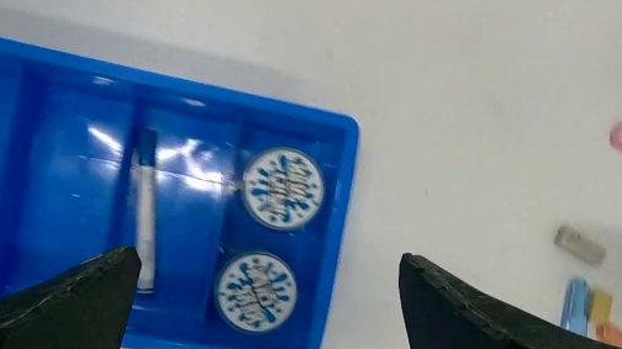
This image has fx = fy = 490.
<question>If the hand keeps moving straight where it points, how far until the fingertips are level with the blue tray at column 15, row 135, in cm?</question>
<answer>Approximately 19.1 centimetres.</answer>
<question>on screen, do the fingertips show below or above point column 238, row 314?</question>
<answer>The fingertips appear above point column 238, row 314 in the camera image.</answer>
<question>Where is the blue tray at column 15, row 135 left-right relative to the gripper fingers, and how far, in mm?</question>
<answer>For the blue tray at column 15, row 135: 201 millimetres to the left.</answer>
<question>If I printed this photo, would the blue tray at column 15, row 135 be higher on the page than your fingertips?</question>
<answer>Yes.</answer>
